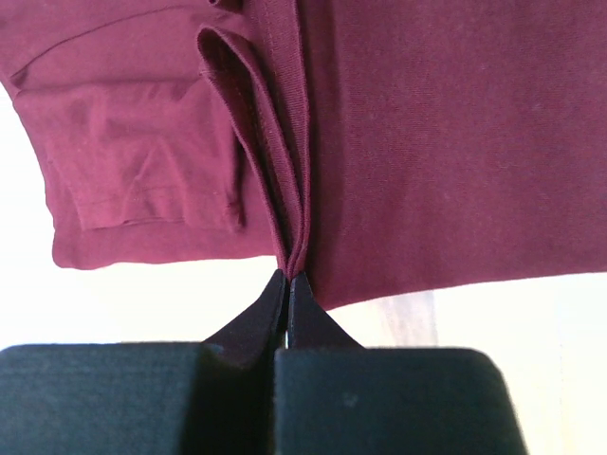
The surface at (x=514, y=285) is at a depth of 18 cm.
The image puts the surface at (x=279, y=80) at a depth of 17 cm.
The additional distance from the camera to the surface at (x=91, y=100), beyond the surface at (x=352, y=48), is 7 cm.
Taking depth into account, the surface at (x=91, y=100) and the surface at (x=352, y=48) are 17 cm apart.
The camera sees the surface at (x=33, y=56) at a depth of 25 cm.
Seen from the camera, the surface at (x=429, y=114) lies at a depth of 16 cm.
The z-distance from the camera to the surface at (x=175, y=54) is 21 cm.
